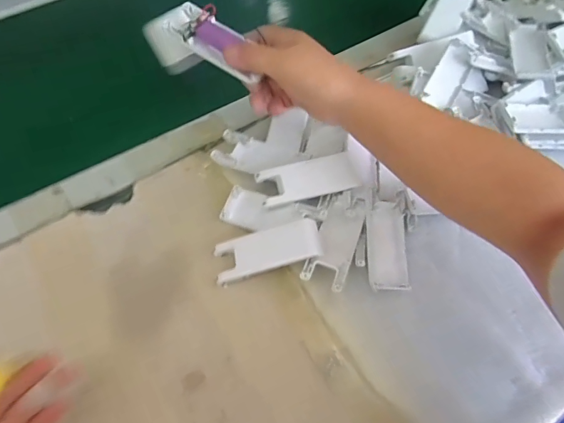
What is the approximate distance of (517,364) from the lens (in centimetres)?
37.3

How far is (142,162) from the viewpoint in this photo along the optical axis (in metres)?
0.480

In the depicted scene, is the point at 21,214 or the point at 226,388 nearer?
the point at 226,388

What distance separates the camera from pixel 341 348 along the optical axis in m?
0.385

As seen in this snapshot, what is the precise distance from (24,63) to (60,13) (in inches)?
5.29

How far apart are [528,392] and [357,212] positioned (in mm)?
213

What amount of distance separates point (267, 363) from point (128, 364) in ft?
0.406

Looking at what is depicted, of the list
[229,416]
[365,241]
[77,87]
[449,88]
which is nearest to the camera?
[229,416]

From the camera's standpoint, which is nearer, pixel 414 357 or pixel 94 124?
pixel 414 357

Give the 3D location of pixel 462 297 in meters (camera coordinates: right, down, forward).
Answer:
(0.167, 0.080, 0.397)

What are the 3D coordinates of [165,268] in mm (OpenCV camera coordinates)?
(-113, 56, 420)

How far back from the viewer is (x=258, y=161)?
45.3 centimetres

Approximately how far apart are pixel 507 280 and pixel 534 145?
16.9 cm

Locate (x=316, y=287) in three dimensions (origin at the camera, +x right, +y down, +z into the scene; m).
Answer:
(0.033, 0.072, 0.408)

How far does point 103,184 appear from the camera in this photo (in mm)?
464

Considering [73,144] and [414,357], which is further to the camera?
[73,144]

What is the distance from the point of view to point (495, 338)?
1.252 feet

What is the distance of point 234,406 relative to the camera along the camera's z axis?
1.189ft

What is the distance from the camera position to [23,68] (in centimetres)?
93.1

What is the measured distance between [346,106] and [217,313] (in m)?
0.217

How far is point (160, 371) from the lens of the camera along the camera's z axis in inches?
14.93

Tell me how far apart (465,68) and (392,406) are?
0.364 metres

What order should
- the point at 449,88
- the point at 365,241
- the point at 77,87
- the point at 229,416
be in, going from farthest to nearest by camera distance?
the point at 77,87 → the point at 449,88 → the point at 365,241 → the point at 229,416
